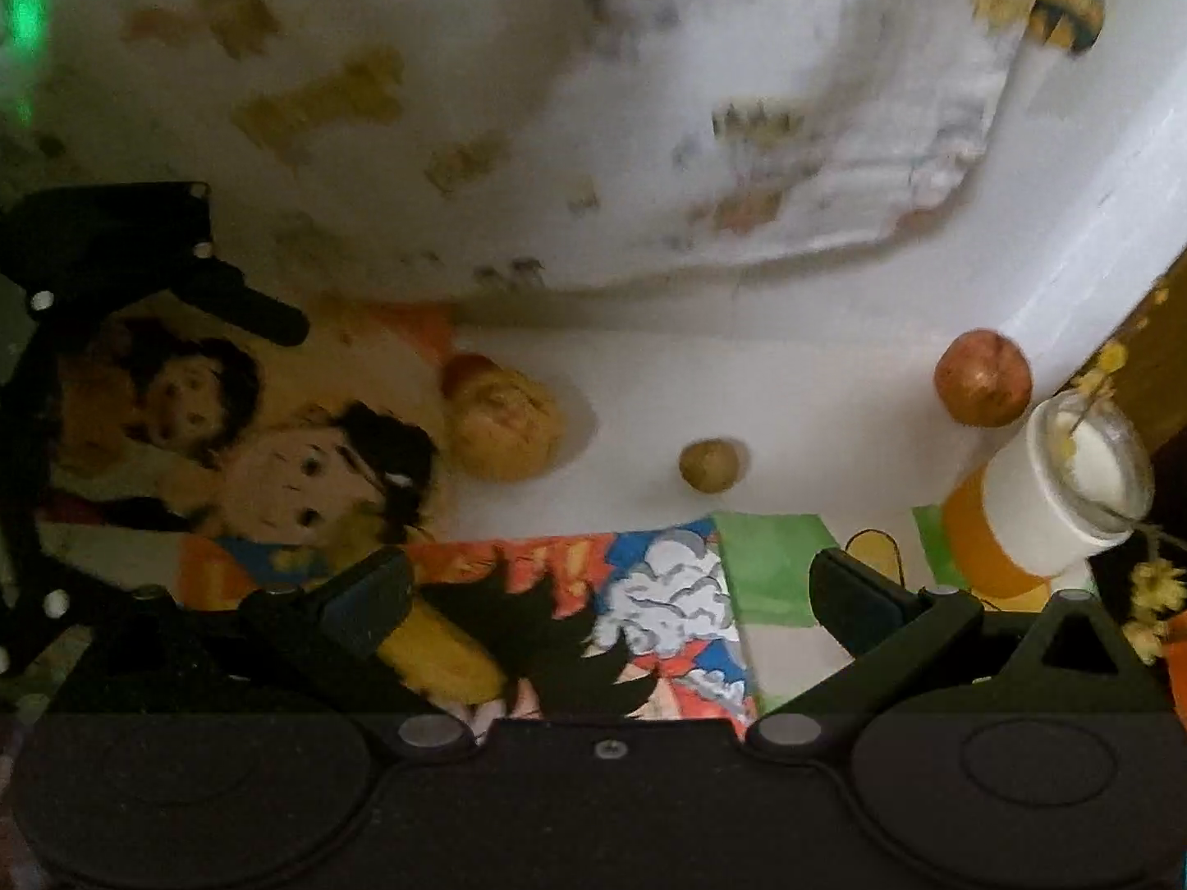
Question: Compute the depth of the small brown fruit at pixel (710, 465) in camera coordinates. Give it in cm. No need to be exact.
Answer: Approximately 30 centimeters.

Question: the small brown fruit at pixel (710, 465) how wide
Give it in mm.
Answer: Approximately 31 millimeters.

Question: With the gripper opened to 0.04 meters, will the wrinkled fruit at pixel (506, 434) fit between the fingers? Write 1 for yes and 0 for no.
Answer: 0

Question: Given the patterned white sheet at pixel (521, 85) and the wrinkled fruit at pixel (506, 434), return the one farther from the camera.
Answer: The wrinkled fruit.

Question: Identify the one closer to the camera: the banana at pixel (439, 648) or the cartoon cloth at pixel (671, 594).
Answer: The banana.

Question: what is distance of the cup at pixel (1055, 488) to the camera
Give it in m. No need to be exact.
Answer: Approximately 0.23 meters.

